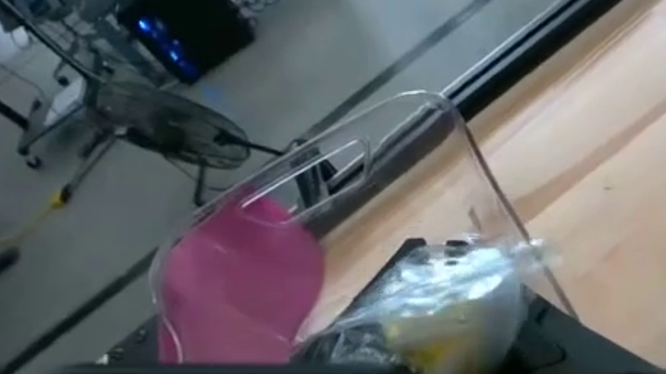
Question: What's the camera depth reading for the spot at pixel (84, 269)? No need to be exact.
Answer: 2.2 meters

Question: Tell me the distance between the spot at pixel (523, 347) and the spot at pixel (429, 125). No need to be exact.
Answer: 0.3 meters

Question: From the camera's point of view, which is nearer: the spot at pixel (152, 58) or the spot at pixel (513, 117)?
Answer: the spot at pixel (513, 117)

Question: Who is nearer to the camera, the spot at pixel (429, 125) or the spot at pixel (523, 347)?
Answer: the spot at pixel (523, 347)

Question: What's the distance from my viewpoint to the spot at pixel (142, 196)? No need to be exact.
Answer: 2.3 meters

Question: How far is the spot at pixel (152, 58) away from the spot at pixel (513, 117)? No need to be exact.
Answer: 2.8 meters

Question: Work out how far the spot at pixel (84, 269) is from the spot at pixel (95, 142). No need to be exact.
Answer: 1.0 meters

